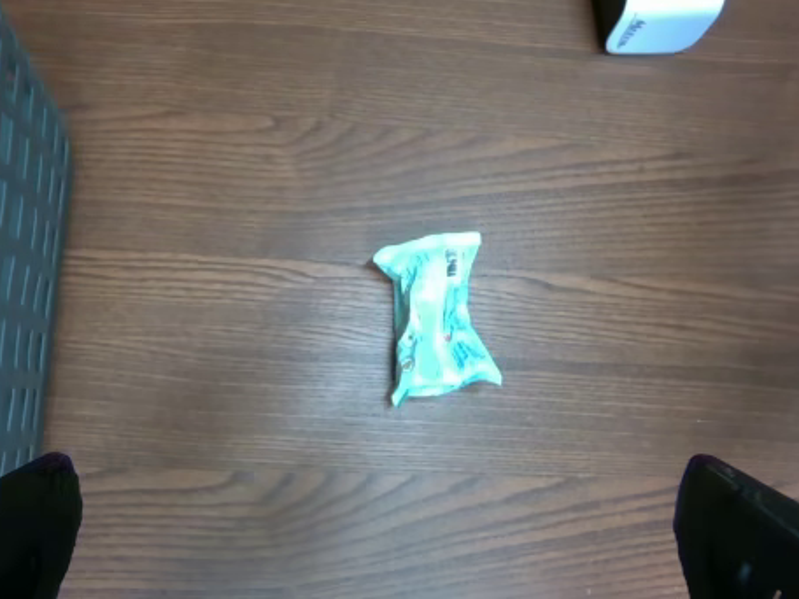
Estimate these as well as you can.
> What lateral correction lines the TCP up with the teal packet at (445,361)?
About 2.2 inches right.
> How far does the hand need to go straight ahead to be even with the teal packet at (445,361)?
About 11.2 inches.
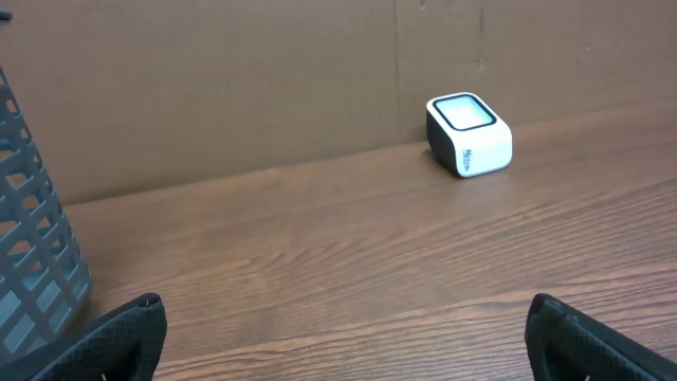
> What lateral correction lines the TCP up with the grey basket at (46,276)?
About 9.6 inches left.
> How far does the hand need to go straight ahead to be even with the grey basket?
About 5.9 inches.
